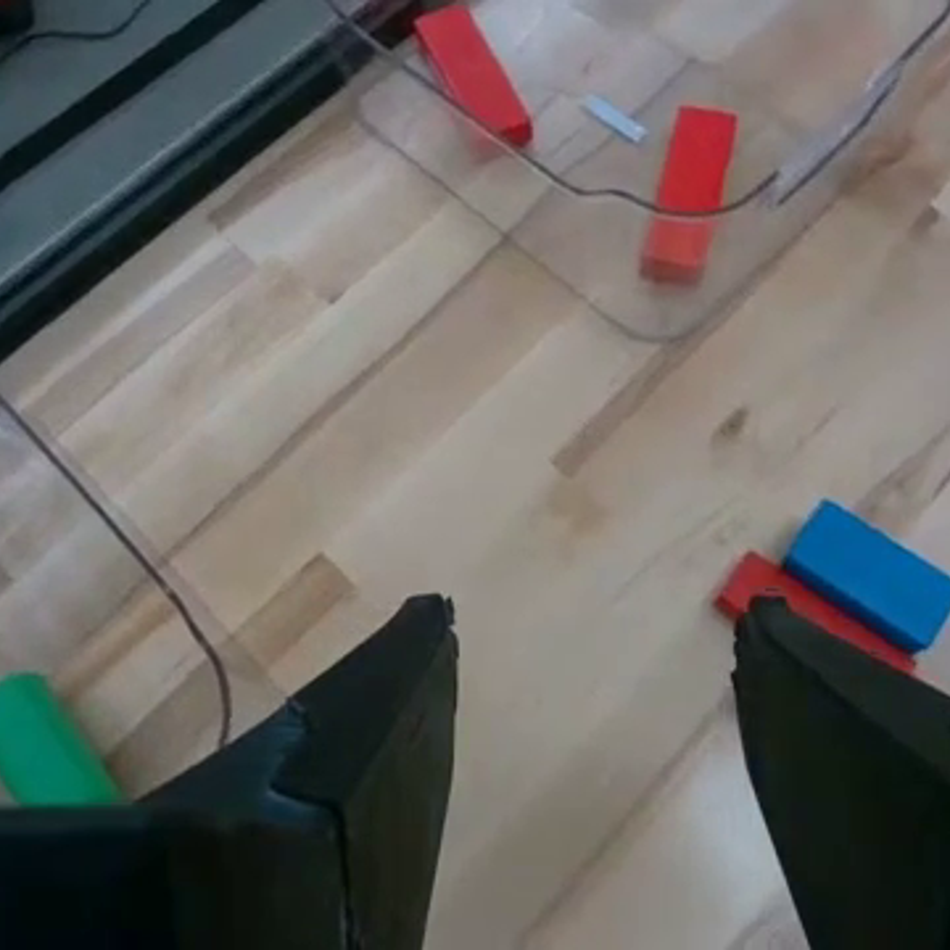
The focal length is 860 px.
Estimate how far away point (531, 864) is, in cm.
31.6
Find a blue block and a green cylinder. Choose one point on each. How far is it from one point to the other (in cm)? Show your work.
Blue block: at (885, 584), depth ≈ 31.7 cm
Green cylinder: at (46, 761), depth ≈ 30.6 cm
Difference in the image plane ≈ 31.3 cm
Depth difference = 31.7 − 30.6 = 1.1 cm
Total distance = √(difference in the image plane² + depth difference²) = √(31.3² + 1.1²) = 31.3 cm
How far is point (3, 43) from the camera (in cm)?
163.9
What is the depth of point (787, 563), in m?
0.327
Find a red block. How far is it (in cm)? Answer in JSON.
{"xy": [703, 135], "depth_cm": 40.7}
